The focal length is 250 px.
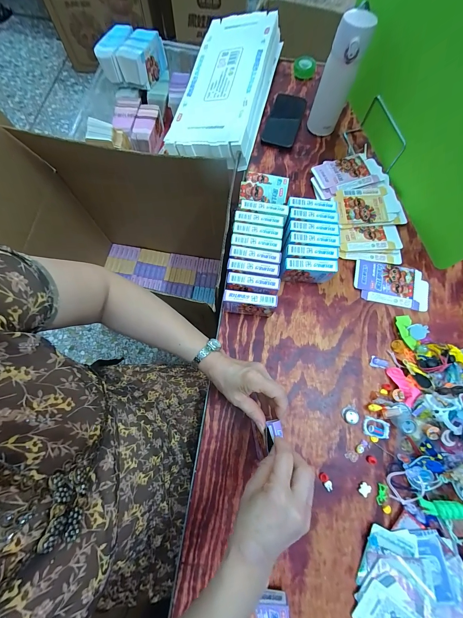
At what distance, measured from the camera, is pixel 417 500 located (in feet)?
1.28

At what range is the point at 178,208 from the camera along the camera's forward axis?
2.598 feet

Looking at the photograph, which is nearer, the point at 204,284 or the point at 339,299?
the point at 339,299

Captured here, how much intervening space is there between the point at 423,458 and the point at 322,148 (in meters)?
0.67

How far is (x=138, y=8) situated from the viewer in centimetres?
123.9

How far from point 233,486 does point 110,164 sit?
759mm

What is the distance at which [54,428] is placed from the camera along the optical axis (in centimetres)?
19.6

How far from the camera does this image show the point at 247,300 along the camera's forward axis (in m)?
0.42

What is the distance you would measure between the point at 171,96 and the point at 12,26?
2.01 m

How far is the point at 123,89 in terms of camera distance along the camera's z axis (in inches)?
29.75

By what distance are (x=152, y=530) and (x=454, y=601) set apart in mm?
458

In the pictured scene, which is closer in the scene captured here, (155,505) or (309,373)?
(155,505)

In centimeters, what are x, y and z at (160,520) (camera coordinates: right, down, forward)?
(-11.2, 33.4, 37.2)

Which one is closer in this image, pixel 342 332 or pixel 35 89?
pixel 342 332

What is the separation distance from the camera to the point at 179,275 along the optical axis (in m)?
1.07

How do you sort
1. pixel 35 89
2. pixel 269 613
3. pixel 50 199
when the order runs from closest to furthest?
pixel 269 613
pixel 50 199
pixel 35 89

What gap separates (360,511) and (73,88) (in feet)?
7.78

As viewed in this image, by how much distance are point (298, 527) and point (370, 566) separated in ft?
0.82

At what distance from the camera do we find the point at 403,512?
0.39m

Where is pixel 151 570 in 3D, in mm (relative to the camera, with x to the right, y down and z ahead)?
(-123, 404, 359)

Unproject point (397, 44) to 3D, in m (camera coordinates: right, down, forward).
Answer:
(0.413, -0.652, 0.659)

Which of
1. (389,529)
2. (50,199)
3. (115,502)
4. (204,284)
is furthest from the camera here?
(204,284)

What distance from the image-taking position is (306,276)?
0.47 m
